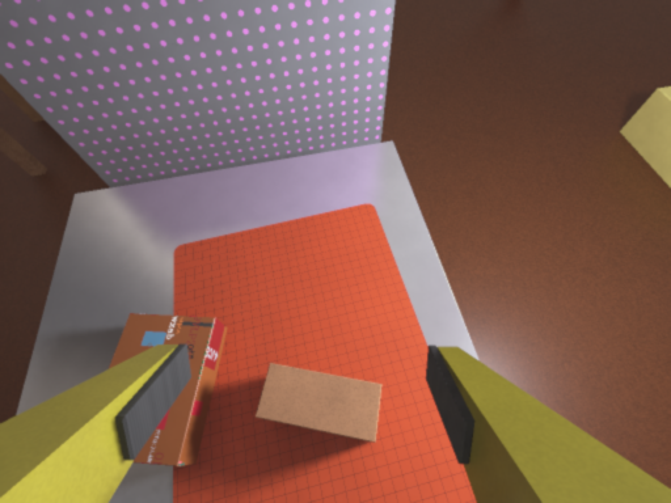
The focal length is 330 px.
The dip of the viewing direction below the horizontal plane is 60 degrees.
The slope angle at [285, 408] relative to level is 0 degrees.
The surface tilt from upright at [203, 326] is 90 degrees.
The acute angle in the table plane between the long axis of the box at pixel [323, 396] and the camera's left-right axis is 11 degrees.
